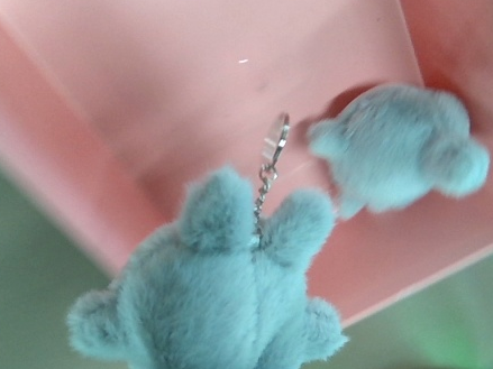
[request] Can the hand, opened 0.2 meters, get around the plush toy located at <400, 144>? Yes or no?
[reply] Yes.
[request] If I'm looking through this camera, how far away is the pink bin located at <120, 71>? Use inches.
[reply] Somewhere near 10.8 inches.
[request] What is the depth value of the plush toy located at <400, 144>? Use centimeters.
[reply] 26.0 centimeters or so.
